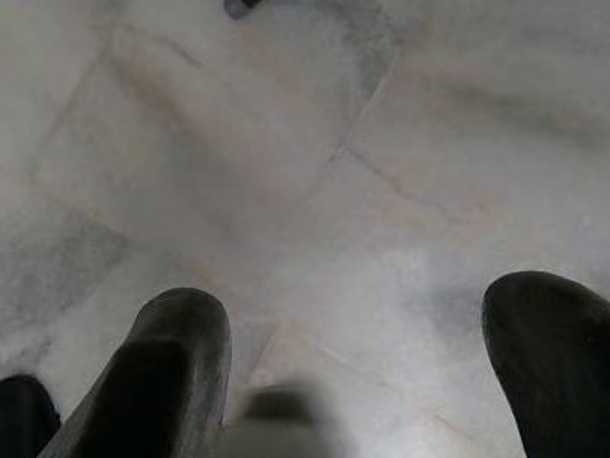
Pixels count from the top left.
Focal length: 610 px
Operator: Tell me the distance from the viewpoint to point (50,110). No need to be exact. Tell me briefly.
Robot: Somewhere near 67 cm.
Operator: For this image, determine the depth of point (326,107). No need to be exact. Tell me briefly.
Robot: Close to 67 cm.
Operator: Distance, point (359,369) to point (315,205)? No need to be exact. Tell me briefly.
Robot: Around 18 cm, point to point.
